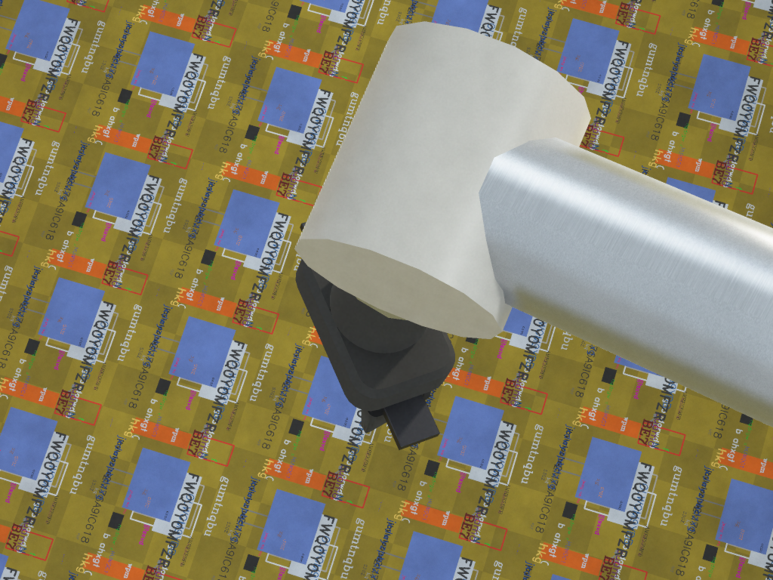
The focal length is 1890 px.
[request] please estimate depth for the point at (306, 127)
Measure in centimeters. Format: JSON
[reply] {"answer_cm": 214.8}
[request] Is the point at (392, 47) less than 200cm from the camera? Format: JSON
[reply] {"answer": true}
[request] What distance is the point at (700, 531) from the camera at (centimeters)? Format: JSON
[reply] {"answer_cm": 201.0}
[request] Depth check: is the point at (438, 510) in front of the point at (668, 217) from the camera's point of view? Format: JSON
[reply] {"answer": false}
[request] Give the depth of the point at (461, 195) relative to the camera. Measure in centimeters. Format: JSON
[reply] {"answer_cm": 78.1}
